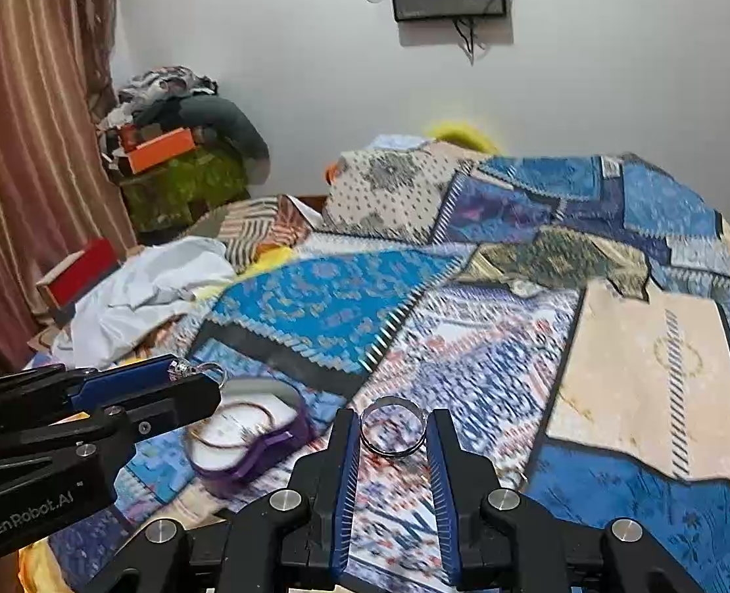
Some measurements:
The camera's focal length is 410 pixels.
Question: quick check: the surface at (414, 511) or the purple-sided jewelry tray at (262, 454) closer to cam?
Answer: The surface at (414, 511).

